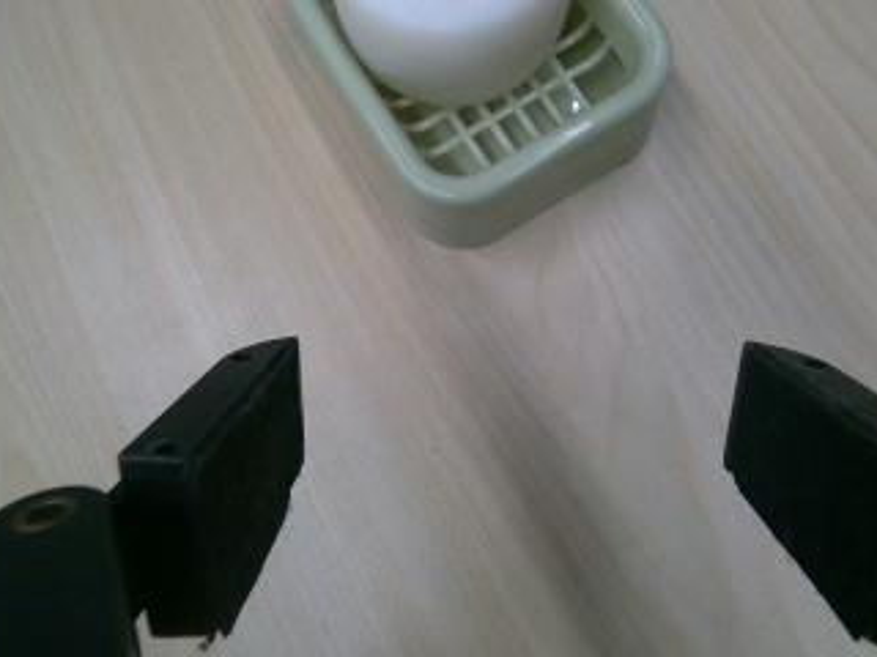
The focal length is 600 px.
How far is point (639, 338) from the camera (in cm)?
18.1
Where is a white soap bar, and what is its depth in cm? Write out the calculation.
Position in the image: (450, 50)
Endpoints: (357, 53), (549, 53)
Size in pixels = 549 − 357 = 192 px
Physical size ≈ 5.2 cm
Distance = focal length × physical size / size in pixels = 600 × 5.2 / 192 = 16.2 cm
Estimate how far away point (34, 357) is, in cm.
19.3
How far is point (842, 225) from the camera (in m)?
0.18
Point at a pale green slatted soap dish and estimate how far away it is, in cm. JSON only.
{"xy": [560, 130], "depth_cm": 16.0}
